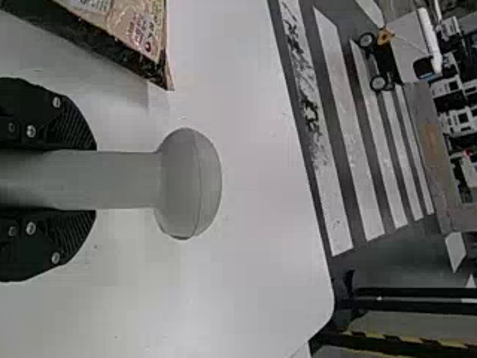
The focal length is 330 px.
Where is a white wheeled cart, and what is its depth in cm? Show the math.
Position in the image: (404, 48)
Endpoints: (392, 21), (410, 82)
Apparent size = sqrt((410 - 392)^2 + (82 - 21)^2) = 64 px
Real size: about 74.9 cm
Depth = focal length * real size / apparent size = 330 * 74.9 / 64 = 386.2 cm
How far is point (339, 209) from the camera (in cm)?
248.8
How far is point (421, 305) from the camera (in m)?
1.736
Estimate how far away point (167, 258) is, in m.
0.293
